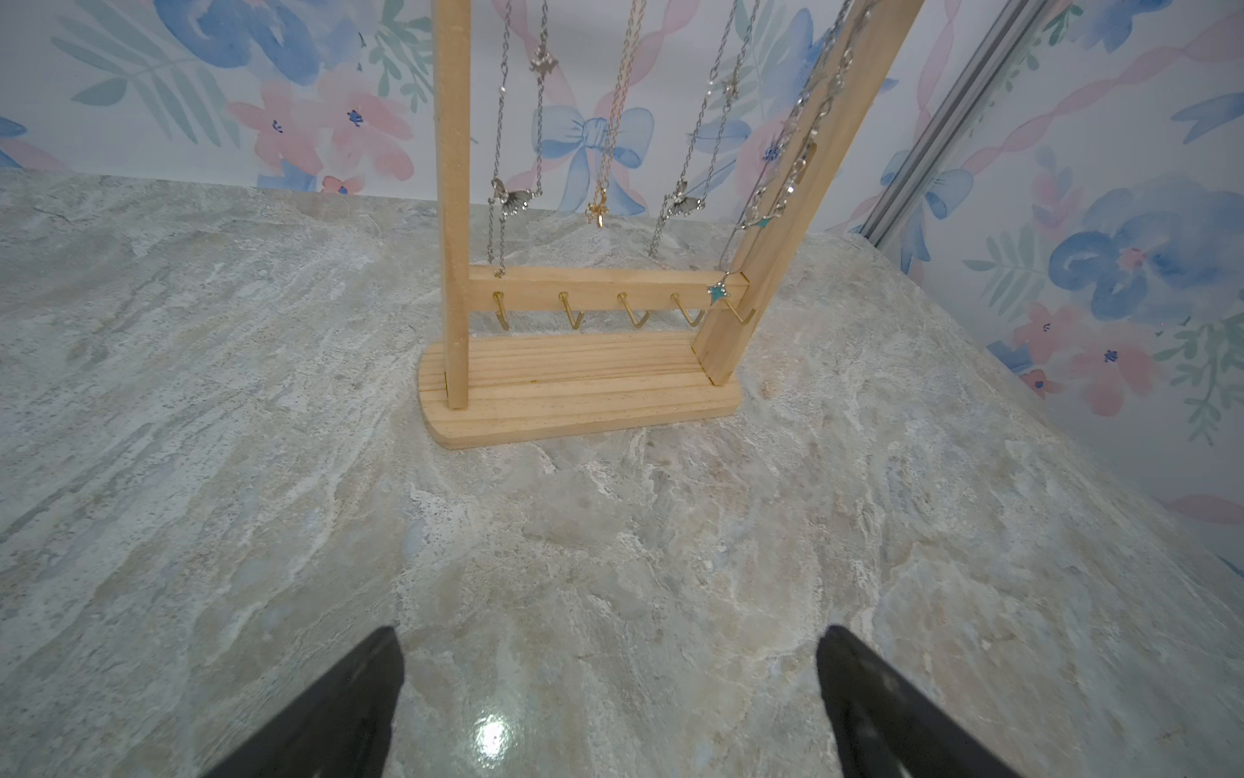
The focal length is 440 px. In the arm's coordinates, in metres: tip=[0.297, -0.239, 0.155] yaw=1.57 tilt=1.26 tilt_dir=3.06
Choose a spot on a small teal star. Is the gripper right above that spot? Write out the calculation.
Small teal star: pixel (719, 291)
Going straight down, the gripper lands at: (538, 751)
Gap right in the image ≈ 0.089 m
Gap up in the image ≈ 0.234 m
Image right, in the arm's axes = (cos(yaw), sin(yaw)) = (cos(1.57), sin(1.57)) = (0.001, 1.000)
Image up, in the arm's axes = (-sin(yaw), cos(yaw)) = (-1.000, 0.001)
Move = gap right × image right + gap up × image up = 0.089 × (0.001, 1.000) + 0.234 × (-1.000, 0.001) = (-0.234, 0.089) m
Goal = tip + move = (0.297, -0.239) + (-0.234, 0.089) = (0.063, -0.150) m
Length of the move = √((-0.234)² + 0.089²) = 0.250 m
Lined up (within 0.02 m)? 0.250 ≥ 0.02, so no
